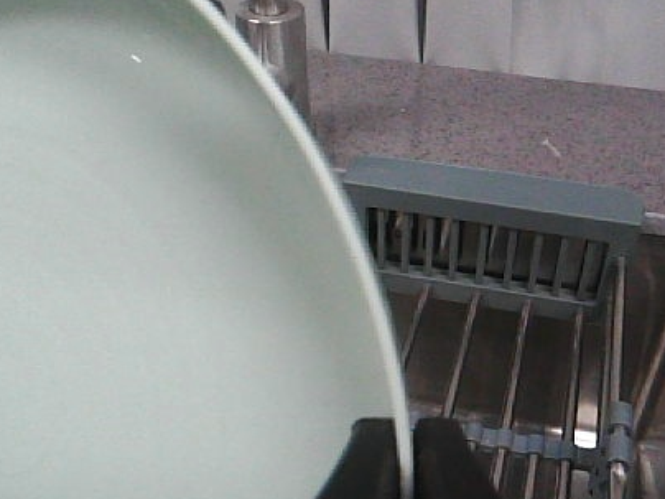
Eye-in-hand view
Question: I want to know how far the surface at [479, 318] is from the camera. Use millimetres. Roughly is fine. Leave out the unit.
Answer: 548

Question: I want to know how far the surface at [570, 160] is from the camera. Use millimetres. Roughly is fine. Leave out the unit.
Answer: 545

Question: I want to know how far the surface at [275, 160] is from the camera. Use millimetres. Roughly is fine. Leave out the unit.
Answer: 128

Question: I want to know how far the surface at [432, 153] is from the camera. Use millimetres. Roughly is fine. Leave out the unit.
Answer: 559

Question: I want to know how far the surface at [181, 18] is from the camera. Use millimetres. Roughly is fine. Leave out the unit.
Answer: 129

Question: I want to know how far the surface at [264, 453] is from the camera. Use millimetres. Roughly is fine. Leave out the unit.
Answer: 140

